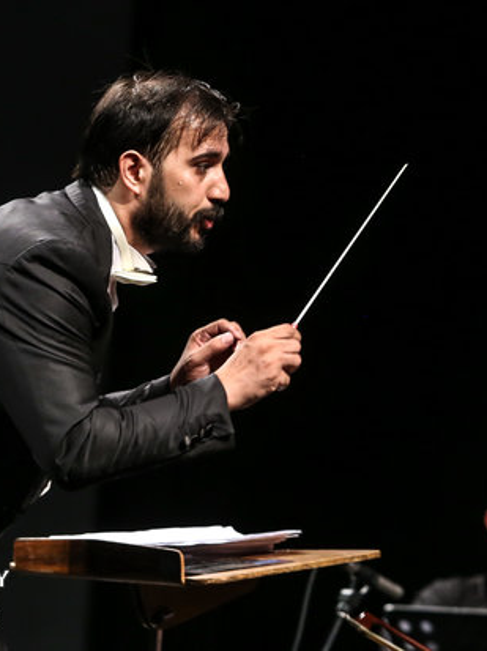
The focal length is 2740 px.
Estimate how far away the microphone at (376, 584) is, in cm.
648.8
